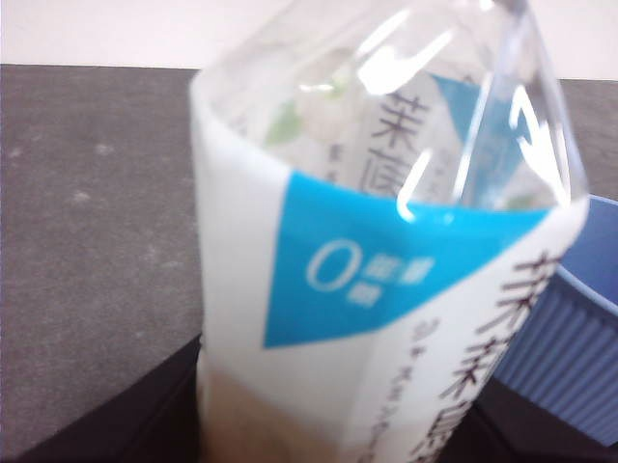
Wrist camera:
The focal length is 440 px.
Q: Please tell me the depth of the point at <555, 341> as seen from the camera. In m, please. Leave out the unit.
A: 0.151
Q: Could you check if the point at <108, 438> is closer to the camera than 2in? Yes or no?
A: no
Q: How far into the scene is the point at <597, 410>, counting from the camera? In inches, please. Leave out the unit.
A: 6.2
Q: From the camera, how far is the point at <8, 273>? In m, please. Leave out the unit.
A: 0.253
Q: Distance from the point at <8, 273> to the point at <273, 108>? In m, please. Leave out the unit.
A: 0.184
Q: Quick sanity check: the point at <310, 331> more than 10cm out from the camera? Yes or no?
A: no
